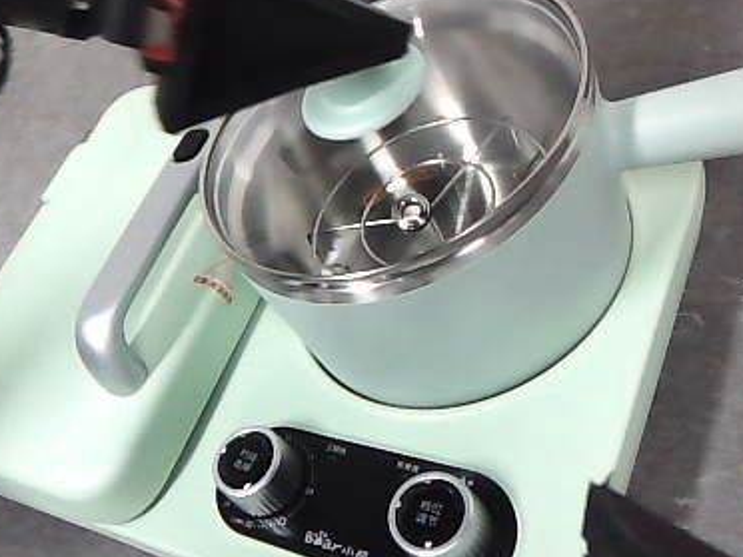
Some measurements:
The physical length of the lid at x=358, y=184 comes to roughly 15.3 cm.
